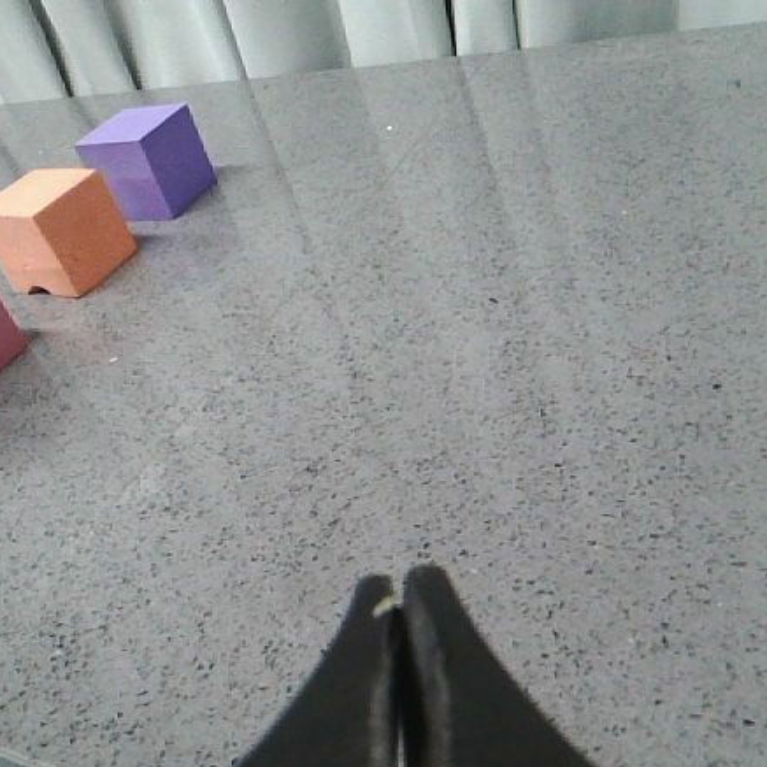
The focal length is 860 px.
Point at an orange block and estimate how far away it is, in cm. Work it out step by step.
Location: (55, 229)
Opposite edges: (23, 178), (93, 287)
Size in pixels = sqrt((93 - 23)**2 + (287 - 178)**2) = 130 px
True size ~ 8.0 cm
Distance from the camera = focal length * true size / size in pixels = 860 * 8.0 / 130 = 52.9 cm
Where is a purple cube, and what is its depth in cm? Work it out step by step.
Location: (148, 150)
Opposite edges: (119, 113), (189, 205)
Size in pixels = sqrt((189 - 119)**2 + (205 - 113)**2) = 116 px
True size ~ 7.8 cm
Distance from the camera = focal length * true size / size in pixels = 860 * 7.8 / 116 = 57.8 cm
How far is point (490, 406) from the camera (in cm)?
36.8
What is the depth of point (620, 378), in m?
0.363
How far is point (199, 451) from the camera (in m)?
0.392
